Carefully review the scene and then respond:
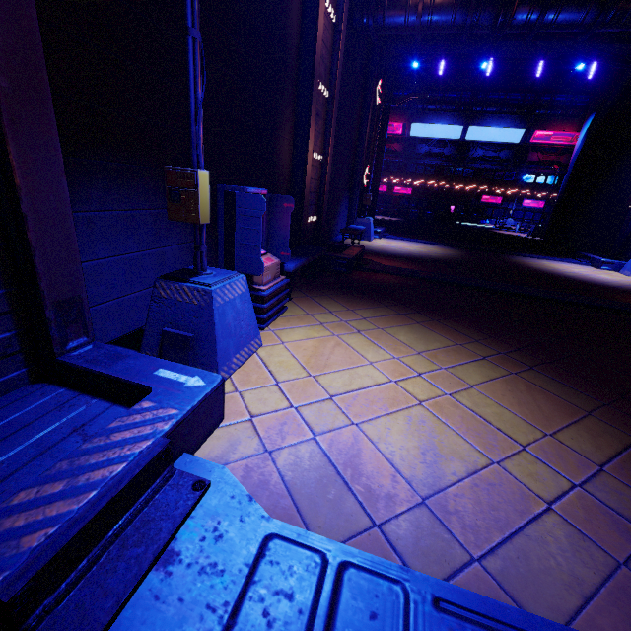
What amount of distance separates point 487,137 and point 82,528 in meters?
36.2

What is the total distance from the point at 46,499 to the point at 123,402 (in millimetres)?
1125

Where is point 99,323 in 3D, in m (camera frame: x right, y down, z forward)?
(-2.47, 0.10, 3.60)

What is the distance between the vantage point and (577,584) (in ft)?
6.27

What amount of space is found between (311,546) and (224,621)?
56 cm

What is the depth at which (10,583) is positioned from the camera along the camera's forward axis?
51.3 inches

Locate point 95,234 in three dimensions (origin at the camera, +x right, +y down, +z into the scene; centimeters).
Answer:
(-234, -86, 335)

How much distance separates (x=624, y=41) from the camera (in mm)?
13312

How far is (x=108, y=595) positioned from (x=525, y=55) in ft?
72.6

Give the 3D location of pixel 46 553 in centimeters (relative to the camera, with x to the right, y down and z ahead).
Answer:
(-121, 107, 142)

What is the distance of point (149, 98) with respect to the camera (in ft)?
12.0

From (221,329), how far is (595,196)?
26.0 meters

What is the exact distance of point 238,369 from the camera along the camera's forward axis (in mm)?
3719

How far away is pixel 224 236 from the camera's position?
4473 millimetres

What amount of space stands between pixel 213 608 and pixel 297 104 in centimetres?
884

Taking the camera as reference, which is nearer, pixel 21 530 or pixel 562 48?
pixel 21 530

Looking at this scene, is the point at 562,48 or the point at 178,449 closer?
the point at 178,449

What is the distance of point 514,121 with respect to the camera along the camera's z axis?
27078 millimetres

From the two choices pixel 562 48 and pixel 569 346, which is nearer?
pixel 569 346

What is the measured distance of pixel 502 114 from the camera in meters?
27.2

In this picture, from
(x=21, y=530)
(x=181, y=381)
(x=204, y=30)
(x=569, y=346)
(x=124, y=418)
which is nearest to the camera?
(x=21, y=530)

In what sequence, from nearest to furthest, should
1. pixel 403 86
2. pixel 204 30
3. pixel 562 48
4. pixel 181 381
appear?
pixel 181 381
pixel 204 30
pixel 562 48
pixel 403 86

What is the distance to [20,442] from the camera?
2.22 m
